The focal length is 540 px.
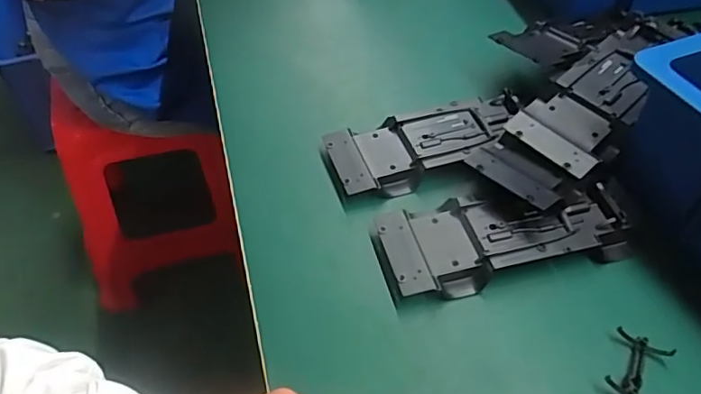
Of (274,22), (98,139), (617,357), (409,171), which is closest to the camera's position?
(617,357)

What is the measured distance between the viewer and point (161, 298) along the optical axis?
3.702ft

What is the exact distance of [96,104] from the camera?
0.80 m

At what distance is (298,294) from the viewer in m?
0.39

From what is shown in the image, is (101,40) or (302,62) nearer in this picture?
(302,62)

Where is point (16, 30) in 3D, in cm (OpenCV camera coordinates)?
(-95.5, -47.7, 153.3)

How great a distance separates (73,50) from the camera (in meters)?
0.74

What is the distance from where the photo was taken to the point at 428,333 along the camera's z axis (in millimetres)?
367

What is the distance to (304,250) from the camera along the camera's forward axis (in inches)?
16.37

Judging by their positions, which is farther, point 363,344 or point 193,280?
point 193,280

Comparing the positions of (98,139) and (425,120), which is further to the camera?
(98,139)

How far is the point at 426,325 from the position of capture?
37.2 centimetres

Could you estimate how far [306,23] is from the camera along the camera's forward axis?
0.60m

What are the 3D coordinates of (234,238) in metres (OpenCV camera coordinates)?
(-0.242, 0.086, 1.120)

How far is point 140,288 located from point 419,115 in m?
0.85

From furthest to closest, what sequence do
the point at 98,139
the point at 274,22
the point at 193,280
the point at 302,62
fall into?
1. the point at 193,280
2. the point at 98,139
3. the point at 274,22
4. the point at 302,62

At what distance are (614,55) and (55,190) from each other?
1383 millimetres

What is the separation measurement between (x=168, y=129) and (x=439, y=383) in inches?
26.15

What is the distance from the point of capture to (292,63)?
54.8 centimetres

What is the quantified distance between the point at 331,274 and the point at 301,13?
0.34m

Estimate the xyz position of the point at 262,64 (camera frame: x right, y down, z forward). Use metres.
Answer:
(-0.089, -0.135, 0.551)

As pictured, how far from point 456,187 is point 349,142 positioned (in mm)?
98

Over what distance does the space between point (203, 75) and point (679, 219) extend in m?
0.63
